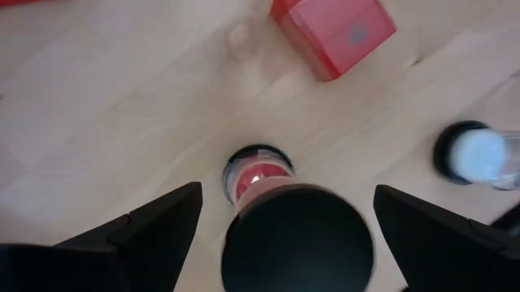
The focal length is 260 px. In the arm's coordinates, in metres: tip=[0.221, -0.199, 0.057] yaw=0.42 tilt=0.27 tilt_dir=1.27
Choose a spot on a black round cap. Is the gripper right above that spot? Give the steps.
Black round cap: at (298, 248)
Going straight down, the gripper lands at: (286, 194)
Error right in the image ≈ -0.007 m, after correcting for the viewing angle (in raw pixels, the point is right of the landing spot)
Error up in the image ≈ -0.003 m
Image right, in the arm's axes = (cos(yaw), sin(yaw)) = (cos(0.42), sin(0.42)) = (0.913, 0.408)
Image up, in the arm's axes = (-sin(yaw), cos(yaw)) = (-0.408, 0.913)
Move = error right × image right + error up × image up = -0.007 × (0.913, 0.408) + (-0.003) × (-0.408, 0.913) = (-0.005, -0.006) m
Target = tip + move = (0.221, -0.199) + (-0.005, -0.006) = (0.216, -0.205) m
Length of the move = √((-0.005)² + (-0.006)²) = 0.008 m
Lined up (within 0.02 m)? 0.008 < 0.02, so yes
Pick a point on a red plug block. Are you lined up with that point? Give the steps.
Red plug block: at (336, 29)
Going straight down, the gripper lands at: (286, 194)
Error right in the image ≈ 0.036 m
Error up in the image ≈ 0.077 m
Image right, in the arm's axes = (cos(yaw), sin(yaw)) = (cos(0.42), sin(0.42)) = (0.913, 0.408)
Image up, in the arm's axes = (-sin(yaw), cos(yaw)) = (-0.408, 0.913)
Move = error right × image right + error up × image up = 0.036 × (0.913, 0.408) + 0.077 × (-0.408, 0.913) = (0.001, 0.085) m
Target = tip + move = (0.221, -0.199) + (0.001, 0.085) = (0.222, -0.114) m
Length of the move = √(0.001² + 0.085²) = 0.085 m
Lined up (within 0.02 m)? 0.085 ≥ 0.02, so no
